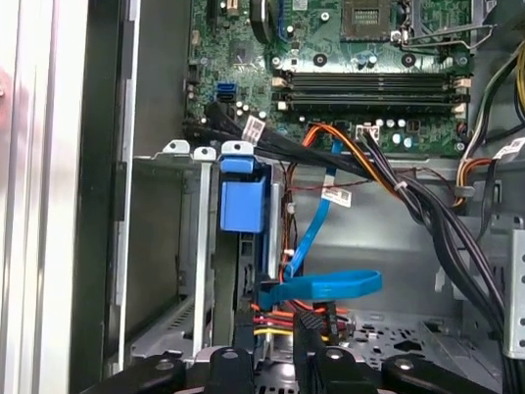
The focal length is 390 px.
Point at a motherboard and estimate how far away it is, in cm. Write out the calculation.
Pixel: (352, 34)
Edges: (191, 29), (472, 49)
Span in pixels = sqrt((472 - 191)^2 + (49 - 29)^2) = 282 px
Actual span: about 24.7 cm
Depth = focal length * actual span / span in pixels = 390 * 24.7 / 282 = 34.2 cm
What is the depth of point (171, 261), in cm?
34.7
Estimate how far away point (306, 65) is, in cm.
34.8
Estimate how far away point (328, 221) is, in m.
0.360
